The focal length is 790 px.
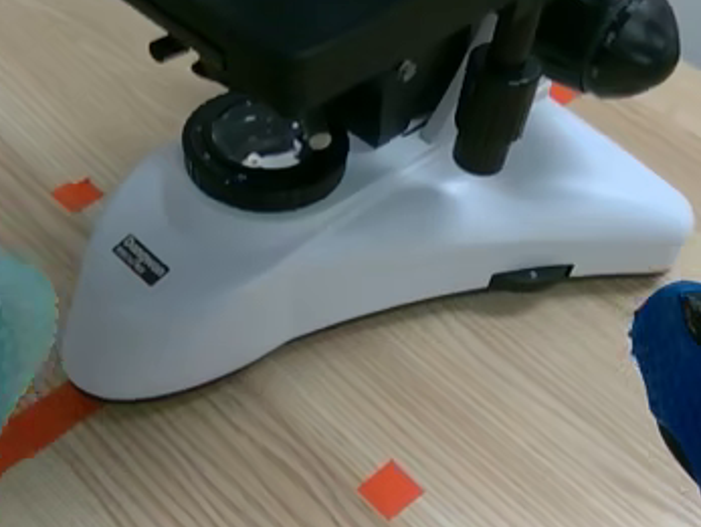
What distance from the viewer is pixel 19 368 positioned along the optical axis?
11.1 centimetres

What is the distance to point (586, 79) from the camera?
1.010 feet

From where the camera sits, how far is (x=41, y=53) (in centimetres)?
47.7

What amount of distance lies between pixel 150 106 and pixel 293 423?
21.8 centimetres

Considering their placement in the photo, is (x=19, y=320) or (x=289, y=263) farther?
(x=289, y=263)

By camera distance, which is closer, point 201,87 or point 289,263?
point 289,263

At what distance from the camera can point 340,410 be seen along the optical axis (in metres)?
0.33

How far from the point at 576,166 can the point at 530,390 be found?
0.11m

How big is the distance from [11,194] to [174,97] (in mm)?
109

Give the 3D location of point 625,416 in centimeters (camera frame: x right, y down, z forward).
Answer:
(12.2, 6.8, 34.3)

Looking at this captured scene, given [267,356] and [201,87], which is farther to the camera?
[201,87]

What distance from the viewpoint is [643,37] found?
0.982 feet

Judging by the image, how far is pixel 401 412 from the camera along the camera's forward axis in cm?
33.5

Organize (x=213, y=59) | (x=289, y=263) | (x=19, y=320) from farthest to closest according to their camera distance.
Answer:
(x=289, y=263) → (x=213, y=59) → (x=19, y=320)

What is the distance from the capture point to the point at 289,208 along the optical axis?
12.00 inches

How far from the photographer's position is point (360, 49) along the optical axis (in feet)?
0.63

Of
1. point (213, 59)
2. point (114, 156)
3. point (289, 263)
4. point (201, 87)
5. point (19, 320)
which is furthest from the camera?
point (201, 87)

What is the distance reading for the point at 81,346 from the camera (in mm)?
309

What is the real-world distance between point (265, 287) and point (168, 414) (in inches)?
2.78

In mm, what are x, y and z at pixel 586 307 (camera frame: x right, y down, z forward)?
(116, 22, 382)

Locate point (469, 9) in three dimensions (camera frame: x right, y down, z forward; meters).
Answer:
(0.033, -0.070, 0.219)

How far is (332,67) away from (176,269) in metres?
0.14

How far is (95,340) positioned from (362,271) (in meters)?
0.11
